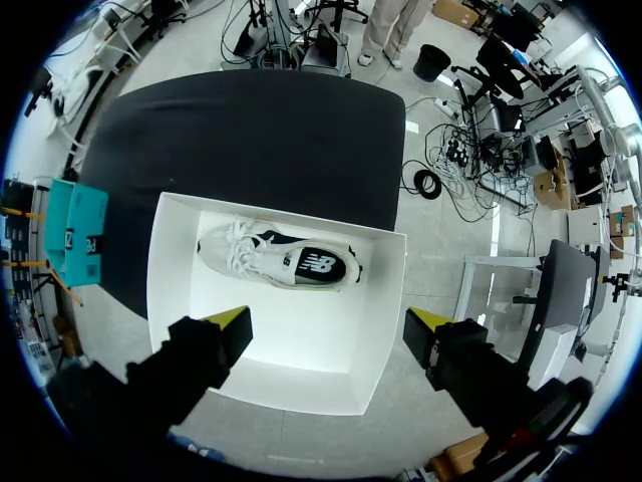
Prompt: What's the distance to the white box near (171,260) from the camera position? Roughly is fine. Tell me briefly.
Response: It's 0.30 m away.

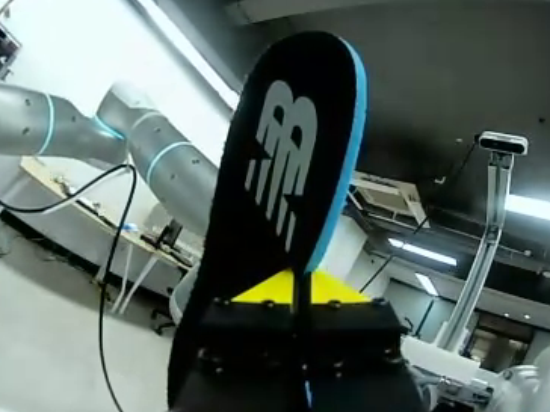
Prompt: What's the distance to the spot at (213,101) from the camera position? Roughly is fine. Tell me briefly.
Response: It's 3.42 m away.

